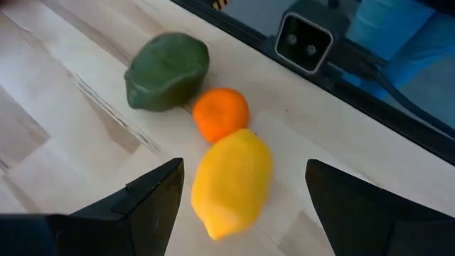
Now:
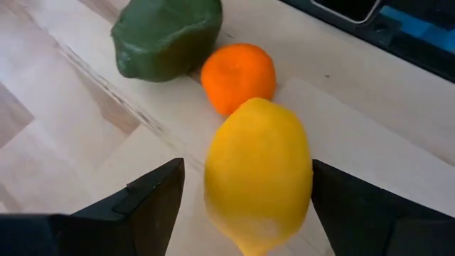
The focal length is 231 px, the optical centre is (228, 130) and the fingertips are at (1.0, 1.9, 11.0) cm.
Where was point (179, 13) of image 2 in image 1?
[176, 64]
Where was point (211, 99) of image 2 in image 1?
[200, 129]
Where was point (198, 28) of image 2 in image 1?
[191, 76]
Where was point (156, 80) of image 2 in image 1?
[157, 110]
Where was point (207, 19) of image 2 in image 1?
[197, 69]
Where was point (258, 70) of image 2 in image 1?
[236, 109]
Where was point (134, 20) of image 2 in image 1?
[142, 68]
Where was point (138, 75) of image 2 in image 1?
[143, 107]
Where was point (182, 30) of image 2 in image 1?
[178, 77]
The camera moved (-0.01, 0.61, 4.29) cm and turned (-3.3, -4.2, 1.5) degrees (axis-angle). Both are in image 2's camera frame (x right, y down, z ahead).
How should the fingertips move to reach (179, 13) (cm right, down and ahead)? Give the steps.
Match in image 1: (176, 64)
Lens distortion: small
Without the rotation = (176, 64) rotated by (3.3, 4.2, -1.5) degrees = (191, 52)
Shift in y = 52 - 13 = 39 px
Pixels from centre = 52 - 130 = -78 px
Depth = (focal length · move down - pixels from centre · move ahead) / shift = (231 · 0.61 - (-78) · 4.29) / 39 = (140.91 - (-334.62)) / 39 = 475.53 / 39 = 12.2 cm
Right of the camera = (x - centre x) · depth / focal length = (179 - 228) · 12.2 / 231 = -2.6 cm
Down from the camera = (y - centre y) · depth / focal length = (13 - 130) · 12.2 / 231 = -6.2 cm
Offset = (right, down, depth) - fingertips = (-2.6, -6.2, 12.2) - (1.0, 1.9, 11.0) = (-3.6, -8.1, 1.2) cm
Between the fingers? no
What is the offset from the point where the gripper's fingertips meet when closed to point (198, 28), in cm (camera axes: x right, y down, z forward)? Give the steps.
Match in image 1: (191, 76)
Lens distortion: small
Without the rotation = (191, 76) rotated by (3.3, 4.2, -1.5) degrees = (206, 63)
Shift in y = 63 - 28 = 35 px
Pixels from centre = 63 - 130 = -67 px
Depth = (focal length · move down - pixels from centre · move ahead) / shift = (231 · 0.61 - (-67) · 4.29) / 35 = (140.91 - (-287.43)) / 35 = 428.34 / 35 = 12.2 cm
Right of the camera = (x - centre x) · depth / focal length = (198 - 228) · 12.2 / 231 = -1.6 cm
Down from the camera = (y - centre y) · depth / focal length = (28 - 130) · 12.2 / 231 = -5.4 cm
Offset = (right, down, depth) - fingertips = (-1.6, -5.4, 12.2) - (1.0, 1.9, 11.0) = (-2.6, -7.3, 1.2) cm
Between the fingers? no
